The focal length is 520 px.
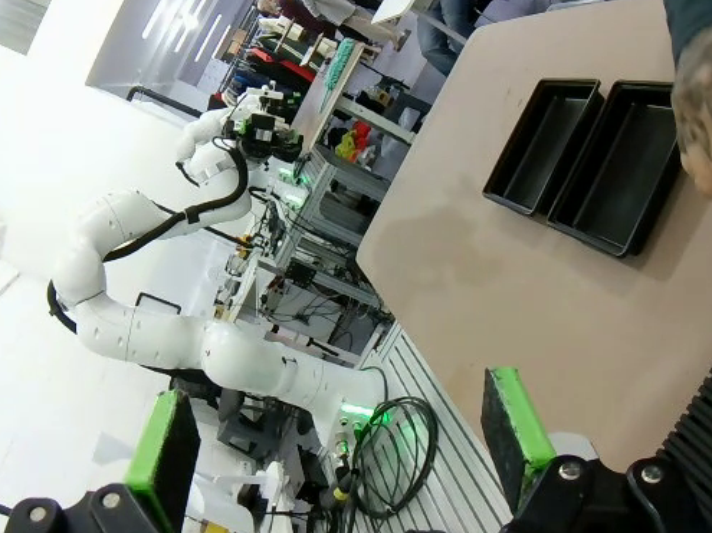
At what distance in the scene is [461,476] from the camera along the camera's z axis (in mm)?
775

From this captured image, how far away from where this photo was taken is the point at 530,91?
74.8 centimetres

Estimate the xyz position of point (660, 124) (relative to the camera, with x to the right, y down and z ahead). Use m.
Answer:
(0.321, -0.149, 0.468)

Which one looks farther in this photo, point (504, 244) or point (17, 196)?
point (17, 196)

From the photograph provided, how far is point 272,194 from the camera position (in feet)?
9.302

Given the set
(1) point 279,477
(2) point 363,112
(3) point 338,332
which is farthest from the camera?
(3) point 338,332

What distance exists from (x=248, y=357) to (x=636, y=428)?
71.0 cm

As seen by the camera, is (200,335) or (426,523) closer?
(426,523)

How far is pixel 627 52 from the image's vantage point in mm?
554

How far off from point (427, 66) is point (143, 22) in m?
2.902

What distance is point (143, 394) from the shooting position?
151.20 inches

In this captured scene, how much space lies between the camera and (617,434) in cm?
38.8

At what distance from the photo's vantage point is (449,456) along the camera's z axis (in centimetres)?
82.5

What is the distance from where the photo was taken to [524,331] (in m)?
0.562

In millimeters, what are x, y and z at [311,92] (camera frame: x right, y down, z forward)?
(-291, -1125, 3224)

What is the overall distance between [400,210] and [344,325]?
8.717 feet

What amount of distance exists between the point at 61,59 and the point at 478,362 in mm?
4605

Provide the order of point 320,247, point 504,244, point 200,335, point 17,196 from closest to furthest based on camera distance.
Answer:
point 504,244 → point 200,335 → point 320,247 → point 17,196

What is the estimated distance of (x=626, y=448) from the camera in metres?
0.374

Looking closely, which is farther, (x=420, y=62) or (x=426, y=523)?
(x=420, y=62)

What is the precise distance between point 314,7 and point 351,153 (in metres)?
2.117

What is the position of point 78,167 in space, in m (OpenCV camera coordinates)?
(-2.510, -0.882, 4.171)

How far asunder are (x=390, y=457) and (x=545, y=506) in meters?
0.941
